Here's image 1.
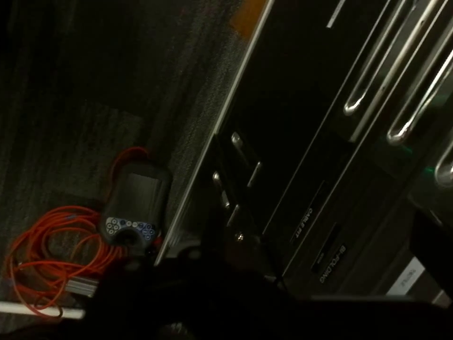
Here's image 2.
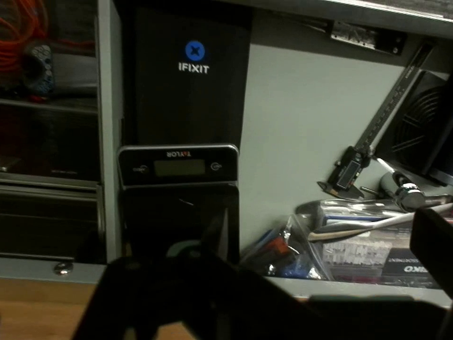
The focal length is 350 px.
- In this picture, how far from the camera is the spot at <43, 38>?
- around 45.1 in
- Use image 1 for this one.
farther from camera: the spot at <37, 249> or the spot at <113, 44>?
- the spot at <37, 249>
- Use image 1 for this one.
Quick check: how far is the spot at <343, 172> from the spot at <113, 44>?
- around 30.4 in
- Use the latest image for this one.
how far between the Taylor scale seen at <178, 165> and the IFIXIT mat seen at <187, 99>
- around 3.3 in
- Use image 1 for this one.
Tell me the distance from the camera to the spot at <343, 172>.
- around 15.1 in
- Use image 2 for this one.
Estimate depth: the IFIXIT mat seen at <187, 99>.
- around 16.6 in
